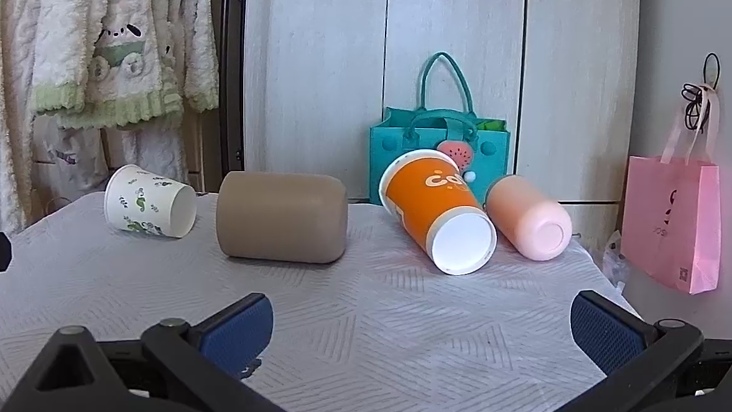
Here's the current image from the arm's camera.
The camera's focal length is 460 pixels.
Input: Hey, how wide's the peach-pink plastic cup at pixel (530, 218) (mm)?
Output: About 56 millimetres
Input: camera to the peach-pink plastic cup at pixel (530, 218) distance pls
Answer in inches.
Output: About 16.3 inches
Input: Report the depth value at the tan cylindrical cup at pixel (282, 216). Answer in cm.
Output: About 36.1 centimetres
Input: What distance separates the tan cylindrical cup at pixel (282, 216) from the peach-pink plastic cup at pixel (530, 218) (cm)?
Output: About 21.7 centimetres
